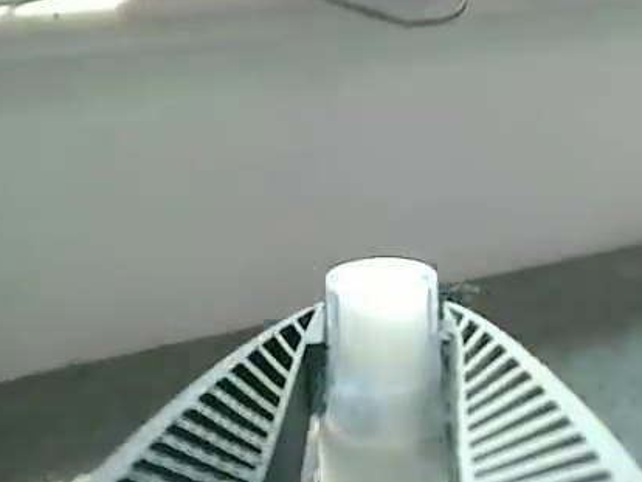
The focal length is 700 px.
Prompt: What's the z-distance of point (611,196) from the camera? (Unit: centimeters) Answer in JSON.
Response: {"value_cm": 59}

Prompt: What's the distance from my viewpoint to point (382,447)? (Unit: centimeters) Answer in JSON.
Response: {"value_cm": 12}

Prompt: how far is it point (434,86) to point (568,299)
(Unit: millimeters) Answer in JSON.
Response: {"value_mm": 223}

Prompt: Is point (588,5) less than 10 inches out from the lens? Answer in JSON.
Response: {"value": false}

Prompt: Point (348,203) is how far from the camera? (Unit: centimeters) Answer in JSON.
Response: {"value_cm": 52}

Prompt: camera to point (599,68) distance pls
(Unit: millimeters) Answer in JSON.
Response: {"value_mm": 512}

